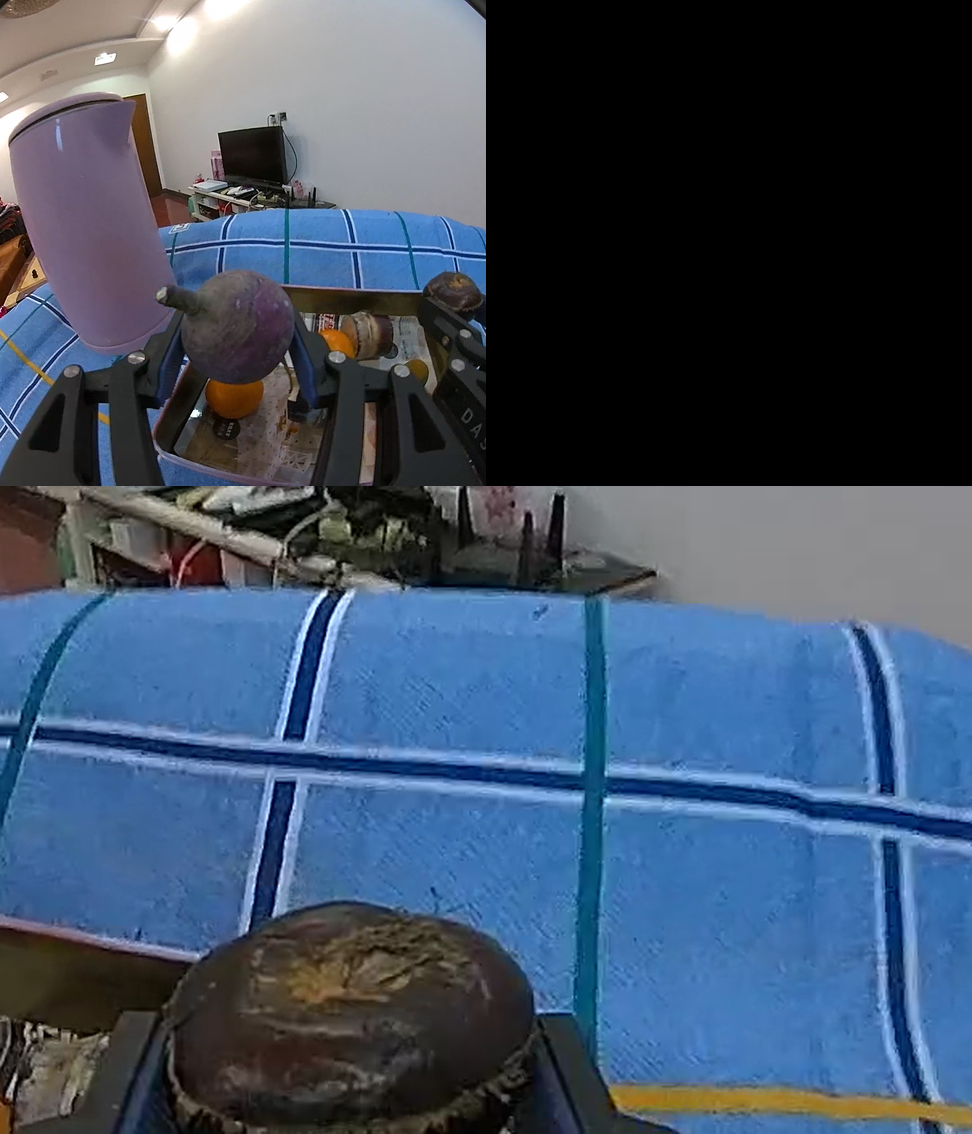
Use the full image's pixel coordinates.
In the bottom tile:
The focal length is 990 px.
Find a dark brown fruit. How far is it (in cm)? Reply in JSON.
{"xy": [349, 1054], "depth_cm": 10.0}
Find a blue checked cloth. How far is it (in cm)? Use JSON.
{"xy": [808, 835], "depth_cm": 22.9}
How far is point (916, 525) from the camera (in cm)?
111.1
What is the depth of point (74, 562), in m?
2.499
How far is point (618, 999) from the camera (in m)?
0.216
